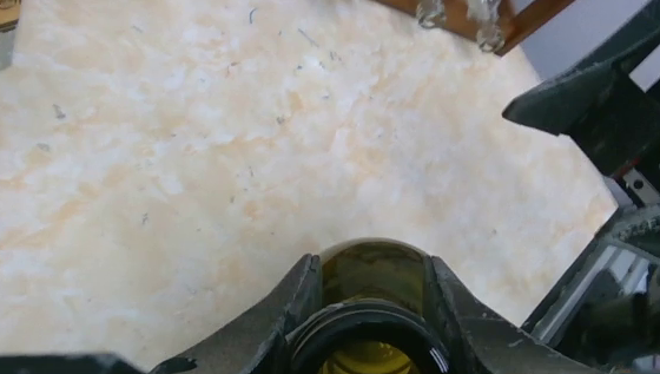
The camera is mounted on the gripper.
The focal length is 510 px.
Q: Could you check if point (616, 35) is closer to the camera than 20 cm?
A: No
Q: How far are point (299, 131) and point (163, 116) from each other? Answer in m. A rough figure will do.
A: Approximately 0.11 m
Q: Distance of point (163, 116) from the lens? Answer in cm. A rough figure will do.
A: Approximately 36 cm
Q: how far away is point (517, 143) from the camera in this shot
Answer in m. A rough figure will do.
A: Approximately 0.60 m
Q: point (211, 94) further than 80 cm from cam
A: No
